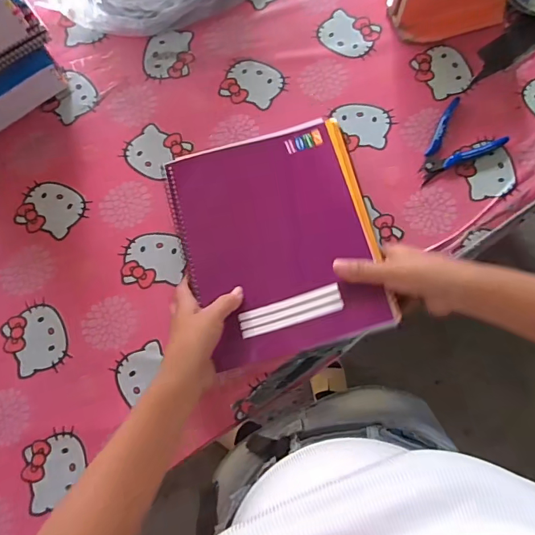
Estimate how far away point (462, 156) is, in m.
0.56
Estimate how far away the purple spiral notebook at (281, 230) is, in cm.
48.2
